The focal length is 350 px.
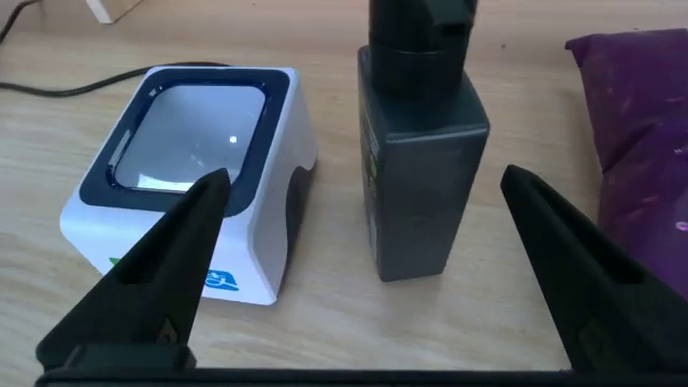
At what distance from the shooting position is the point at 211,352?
0.547ft

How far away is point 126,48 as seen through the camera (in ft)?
1.182

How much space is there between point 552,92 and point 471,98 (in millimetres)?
204

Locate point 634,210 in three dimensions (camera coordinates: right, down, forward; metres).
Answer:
(0.126, 0.007, 0.151)

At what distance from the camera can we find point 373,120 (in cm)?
11.3

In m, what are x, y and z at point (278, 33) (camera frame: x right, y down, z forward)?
(-0.063, -0.159, 0.351)

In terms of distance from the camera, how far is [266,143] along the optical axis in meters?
0.160

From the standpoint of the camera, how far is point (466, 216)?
0.674ft

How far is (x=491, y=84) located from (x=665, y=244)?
0.587 ft

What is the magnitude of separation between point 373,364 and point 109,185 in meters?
0.144

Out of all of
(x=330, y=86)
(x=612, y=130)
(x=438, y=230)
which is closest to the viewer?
(x=438, y=230)

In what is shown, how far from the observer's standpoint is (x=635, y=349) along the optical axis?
0.065 metres

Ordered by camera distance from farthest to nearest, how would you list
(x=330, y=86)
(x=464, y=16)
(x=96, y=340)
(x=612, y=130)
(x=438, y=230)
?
(x=330, y=86) → (x=612, y=130) → (x=438, y=230) → (x=464, y=16) → (x=96, y=340)

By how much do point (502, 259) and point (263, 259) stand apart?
125mm

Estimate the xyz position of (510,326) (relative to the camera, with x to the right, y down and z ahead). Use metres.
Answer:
(0.080, 0.063, 0.166)

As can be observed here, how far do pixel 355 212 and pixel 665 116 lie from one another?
162 millimetres

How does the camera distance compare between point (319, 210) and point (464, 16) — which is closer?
point (464, 16)

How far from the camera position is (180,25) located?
0.382m

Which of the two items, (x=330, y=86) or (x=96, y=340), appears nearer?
(x=96, y=340)

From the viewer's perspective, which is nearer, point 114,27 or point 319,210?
point 319,210

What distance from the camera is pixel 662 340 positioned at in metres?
0.062

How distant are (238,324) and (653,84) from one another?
247 millimetres

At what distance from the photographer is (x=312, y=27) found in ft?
1.162
